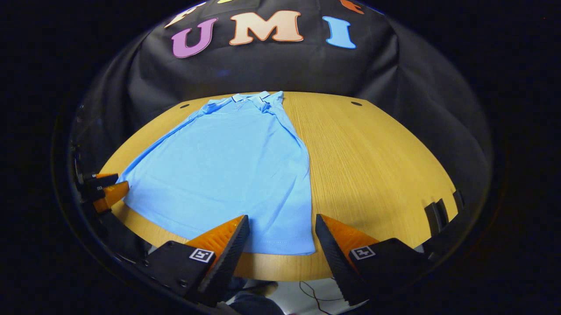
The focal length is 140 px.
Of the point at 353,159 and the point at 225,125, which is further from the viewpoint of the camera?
the point at 225,125

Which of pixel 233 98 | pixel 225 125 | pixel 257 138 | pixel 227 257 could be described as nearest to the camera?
pixel 227 257

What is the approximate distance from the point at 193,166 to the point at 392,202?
36.0cm

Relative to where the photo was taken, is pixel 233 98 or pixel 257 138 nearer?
pixel 257 138

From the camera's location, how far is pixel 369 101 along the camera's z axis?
69.3 cm

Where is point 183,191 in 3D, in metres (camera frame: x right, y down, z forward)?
(-0.162, 0.057, 0.186)

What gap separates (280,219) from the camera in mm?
161

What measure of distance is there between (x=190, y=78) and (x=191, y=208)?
76.4 centimetres

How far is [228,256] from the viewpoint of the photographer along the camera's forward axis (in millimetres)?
72

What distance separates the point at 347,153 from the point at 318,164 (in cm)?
7.7

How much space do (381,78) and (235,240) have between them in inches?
41.29

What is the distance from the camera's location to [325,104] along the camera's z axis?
49.7cm

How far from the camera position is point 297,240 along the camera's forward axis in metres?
0.139

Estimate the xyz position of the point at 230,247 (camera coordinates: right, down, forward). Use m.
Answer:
(-0.038, 0.075, 0.082)

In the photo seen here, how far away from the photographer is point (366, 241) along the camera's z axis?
3.05 inches

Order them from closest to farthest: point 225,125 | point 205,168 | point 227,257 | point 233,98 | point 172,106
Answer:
1. point 227,257
2. point 205,168
3. point 225,125
4. point 233,98
5. point 172,106

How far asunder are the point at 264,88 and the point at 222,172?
2.033 feet

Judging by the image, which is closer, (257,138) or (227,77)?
(257,138)

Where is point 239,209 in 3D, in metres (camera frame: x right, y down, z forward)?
(-0.057, 0.074, 0.173)

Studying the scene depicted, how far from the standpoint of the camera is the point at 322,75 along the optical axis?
579 millimetres

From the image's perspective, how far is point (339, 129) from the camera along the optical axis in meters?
0.334

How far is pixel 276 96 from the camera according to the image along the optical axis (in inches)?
19.84

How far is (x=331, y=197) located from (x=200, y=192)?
0.652 ft
